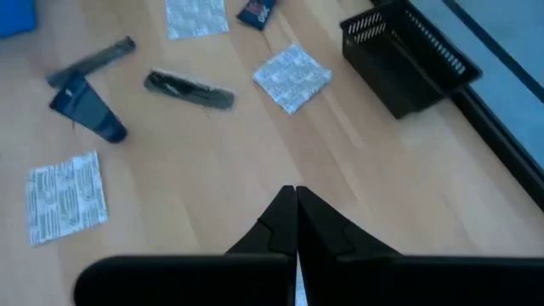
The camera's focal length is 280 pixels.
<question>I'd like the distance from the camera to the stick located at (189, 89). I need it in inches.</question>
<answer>15 inches</answer>
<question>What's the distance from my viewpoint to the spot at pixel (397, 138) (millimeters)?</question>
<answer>360 millimeters</answer>
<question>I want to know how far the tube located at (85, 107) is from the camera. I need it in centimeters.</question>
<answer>28 centimeters</answer>
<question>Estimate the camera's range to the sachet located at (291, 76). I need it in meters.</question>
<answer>0.39 meters</answer>
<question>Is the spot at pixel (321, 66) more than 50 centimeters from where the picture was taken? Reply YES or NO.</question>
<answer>NO</answer>
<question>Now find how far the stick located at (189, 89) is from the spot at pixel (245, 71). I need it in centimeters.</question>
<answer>8 centimeters</answer>
